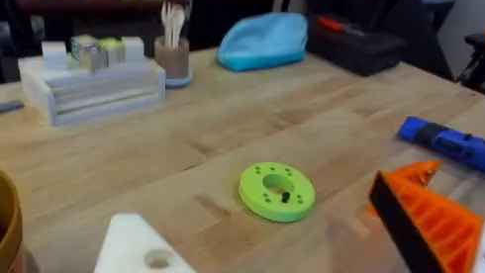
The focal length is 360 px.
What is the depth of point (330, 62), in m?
0.822
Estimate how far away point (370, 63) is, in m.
0.766
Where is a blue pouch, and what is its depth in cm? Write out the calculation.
Pixel: (263, 42)
Edge pixels: (259, 16), (265, 67)
Span in the image = √((265 − 259)² + (67 − 16)²) = 51 px
True span ≈ 9.8 cm
Depth = focal length × true span ÷ span in the image = 360 × 9.8 ÷ 51 = 69.2 cm
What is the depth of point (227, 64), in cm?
71.3
